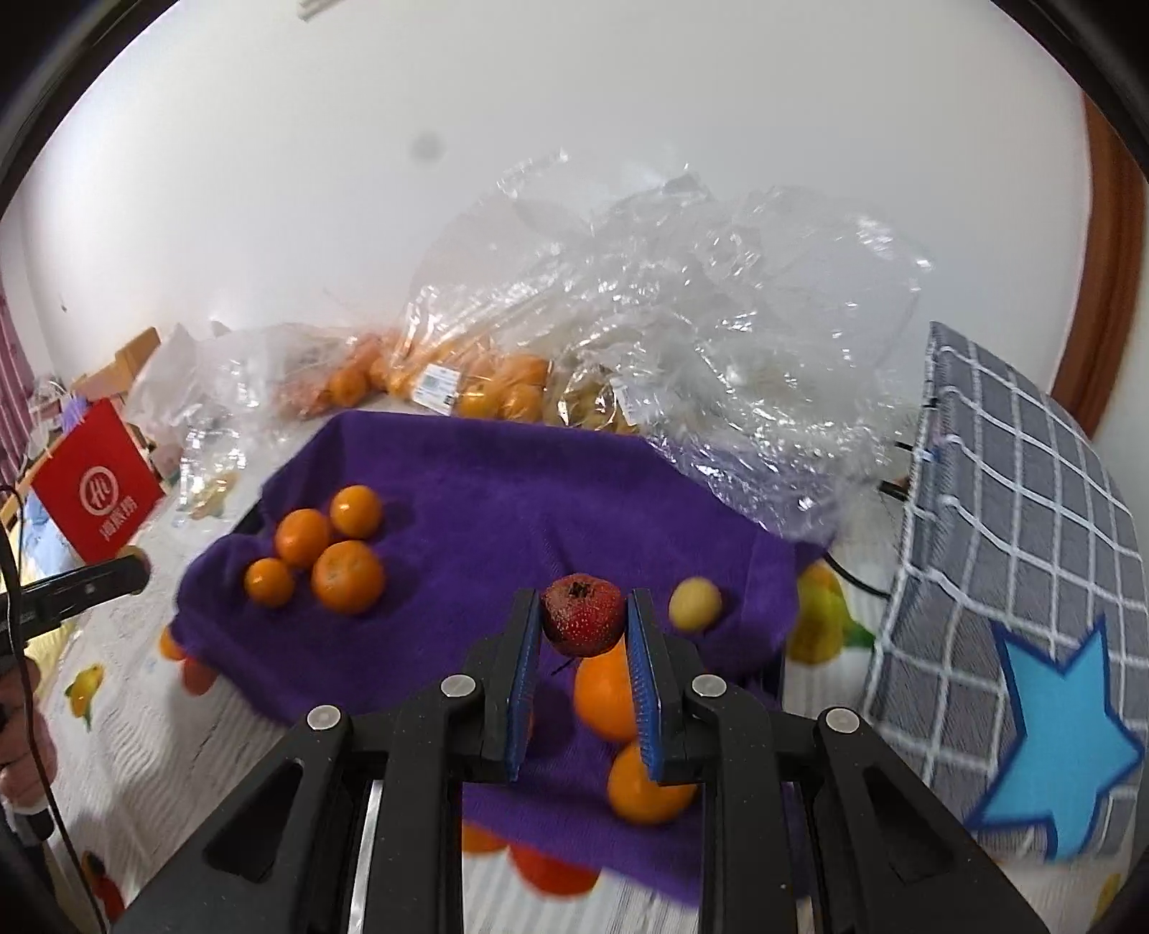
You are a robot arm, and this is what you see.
[request] Would the small yellow fruit at column 696, row 601 need a longer hook than the small red fruit at column 584, row 611 to pull it in to the camera?
[reply] yes
[request] Which of the small yellow fruit at column 696, row 601 or the small red fruit at column 584, row 611 would a ball rolled straight from the camera at constant speed take longer to hit, if aimed at each in turn?
[reply] the small yellow fruit
